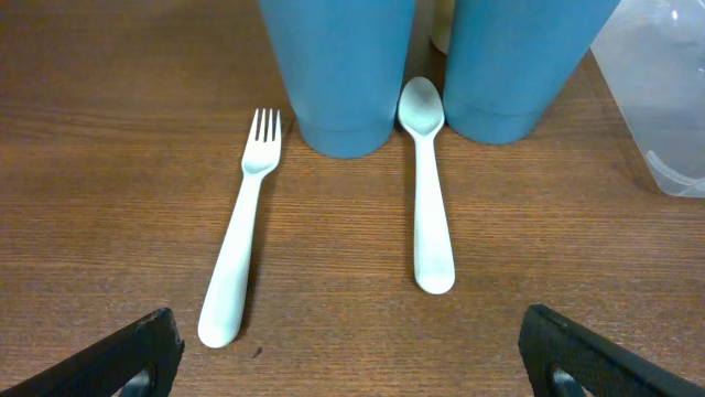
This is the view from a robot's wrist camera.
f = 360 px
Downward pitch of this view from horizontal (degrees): 58
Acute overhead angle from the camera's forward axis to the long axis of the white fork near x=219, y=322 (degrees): 8
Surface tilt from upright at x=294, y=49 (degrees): 3
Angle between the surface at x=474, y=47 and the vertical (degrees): 3
